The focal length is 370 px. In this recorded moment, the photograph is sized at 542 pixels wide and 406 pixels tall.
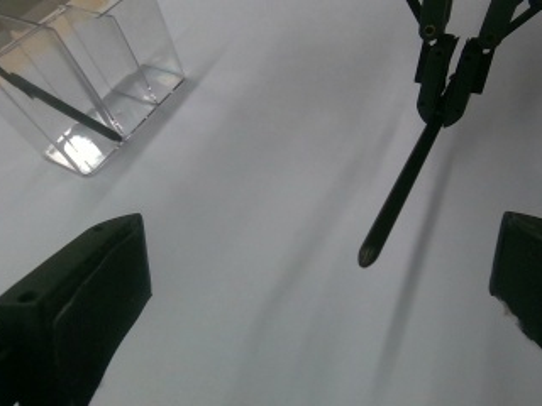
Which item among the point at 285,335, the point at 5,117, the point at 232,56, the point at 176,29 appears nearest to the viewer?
the point at 285,335

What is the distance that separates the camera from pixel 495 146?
24.4cm

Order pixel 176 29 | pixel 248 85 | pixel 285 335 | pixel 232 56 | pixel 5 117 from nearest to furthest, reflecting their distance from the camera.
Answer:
pixel 285 335 < pixel 5 117 < pixel 248 85 < pixel 232 56 < pixel 176 29

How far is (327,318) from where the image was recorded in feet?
0.644

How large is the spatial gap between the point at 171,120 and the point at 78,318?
0.841ft

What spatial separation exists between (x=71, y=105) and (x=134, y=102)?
5.2 cm

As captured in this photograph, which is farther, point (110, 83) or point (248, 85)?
point (248, 85)

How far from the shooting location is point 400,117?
0.890 feet

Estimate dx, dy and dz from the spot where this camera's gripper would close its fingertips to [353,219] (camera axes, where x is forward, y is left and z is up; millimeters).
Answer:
(116, -38, -4)

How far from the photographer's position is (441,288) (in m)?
0.197

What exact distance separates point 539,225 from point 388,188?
159mm

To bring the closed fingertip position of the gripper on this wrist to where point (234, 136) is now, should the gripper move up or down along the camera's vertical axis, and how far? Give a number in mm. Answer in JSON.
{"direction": "up", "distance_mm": 58}

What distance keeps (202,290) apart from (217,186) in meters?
0.075

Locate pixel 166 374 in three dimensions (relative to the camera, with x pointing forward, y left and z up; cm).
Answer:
(19.1, 5.4, -8.9)

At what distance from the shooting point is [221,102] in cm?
30.5

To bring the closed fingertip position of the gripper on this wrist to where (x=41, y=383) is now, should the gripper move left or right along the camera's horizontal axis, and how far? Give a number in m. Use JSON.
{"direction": "left", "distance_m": 0.051}

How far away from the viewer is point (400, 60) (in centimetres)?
30.8

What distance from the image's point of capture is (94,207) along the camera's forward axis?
0.854 ft

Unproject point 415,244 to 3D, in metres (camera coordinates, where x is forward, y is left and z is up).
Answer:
(0.213, -0.085, -0.024)

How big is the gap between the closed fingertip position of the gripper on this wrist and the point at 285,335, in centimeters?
10.5

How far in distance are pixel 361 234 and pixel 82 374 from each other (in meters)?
0.181

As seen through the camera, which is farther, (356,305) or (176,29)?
(176,29)

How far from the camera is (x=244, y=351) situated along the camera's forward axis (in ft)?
0.633

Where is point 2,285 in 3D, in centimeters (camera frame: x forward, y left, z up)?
(23.4, 16.9, -5.2)

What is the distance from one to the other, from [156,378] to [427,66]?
8.28 inches

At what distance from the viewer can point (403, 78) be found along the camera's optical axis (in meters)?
0.295

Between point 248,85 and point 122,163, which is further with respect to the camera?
point 248,85
